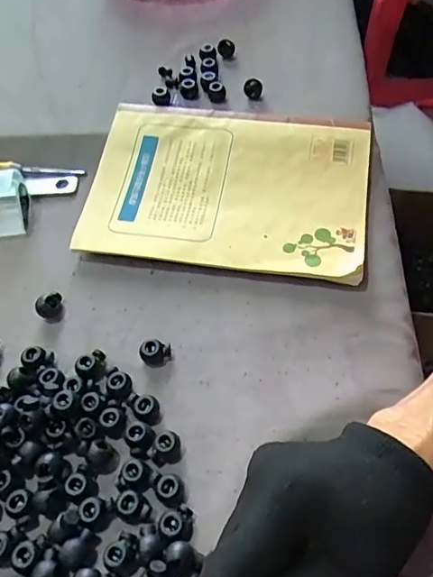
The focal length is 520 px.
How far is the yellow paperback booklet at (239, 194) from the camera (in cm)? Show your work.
Endpoints: (94, 176), (367, 209)
Physical span ≈ 20.7 cm
Apparent span = √((367 - 94)² + (209 - 176)²) = 275 px
Depth = focal length · physical span / apparent span = 520 · 20.7 / 275 = 39.1 cm
